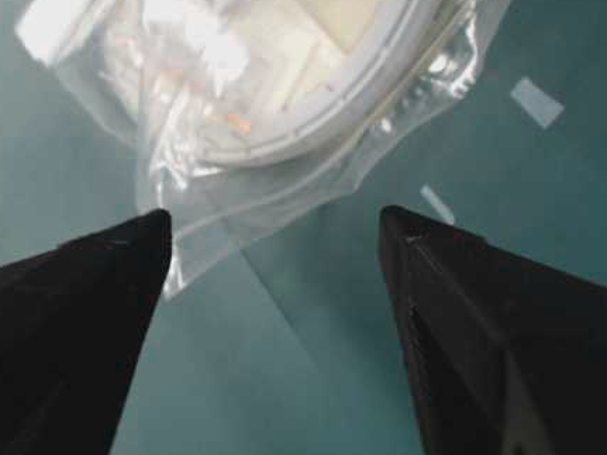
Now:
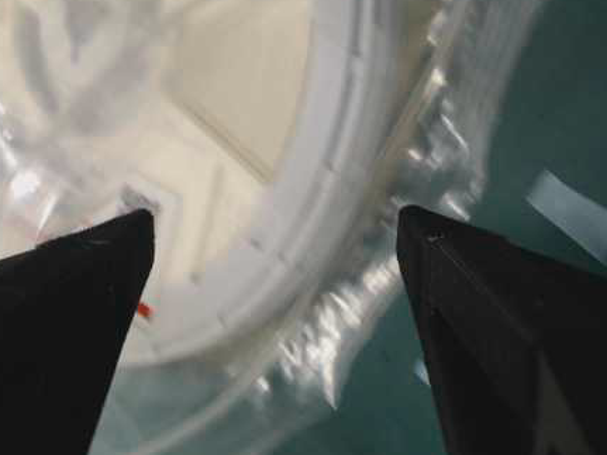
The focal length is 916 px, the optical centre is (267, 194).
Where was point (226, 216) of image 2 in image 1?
[314, 73]
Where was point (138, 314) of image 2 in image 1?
[239, 129]
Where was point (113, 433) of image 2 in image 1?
[201, 209]
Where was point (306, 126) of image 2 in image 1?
[378, 23]
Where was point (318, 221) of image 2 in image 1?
[372, 79]
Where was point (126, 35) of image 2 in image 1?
out of view
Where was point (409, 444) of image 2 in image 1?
hidden
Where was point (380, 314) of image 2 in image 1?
[397, 136]
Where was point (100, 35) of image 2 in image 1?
out of view
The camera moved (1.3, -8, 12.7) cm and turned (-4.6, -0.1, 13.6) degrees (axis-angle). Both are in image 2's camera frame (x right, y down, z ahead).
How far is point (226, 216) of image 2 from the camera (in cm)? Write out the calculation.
Same point in image 1: (314, 73)
Lens distortion: small
With the camera's turn undone = (314, 73) rotated by (4.6, 0.1, -13.6) degrees = (277, -10)
Parallax in y = -10 − 216 = -226 px
Pixels from centre = -10 − 194 = -204 px
Depth = (focal length × move down − pixels from centre × move ahead) / parallax = (916 × (-8) − (-204) × 12.7) / (-226) = (-7328 − (-2590.8)) / (-226) = -4737.2 / (-226) = 21.0 cm
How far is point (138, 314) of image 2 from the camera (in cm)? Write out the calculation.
Same point in image 1: (239, 129)
Lens distortion: small
With the camera's turn undone = (239, 129) rotated by (4.6, 0.1, -13.6) degrees = (217, 64)
Parallax in y = 64 − 314 = -250 px
Pixels from centre = 64 − 194 = -130 px
Depth = (focal length × move down − pixels from centre × move ahead) / parallax = (916 × (-8) − (-130) × 12.7) / (-250) = (-7328 − (-1651)) / (-250) = -5677 / (-250) = 22.7 cm
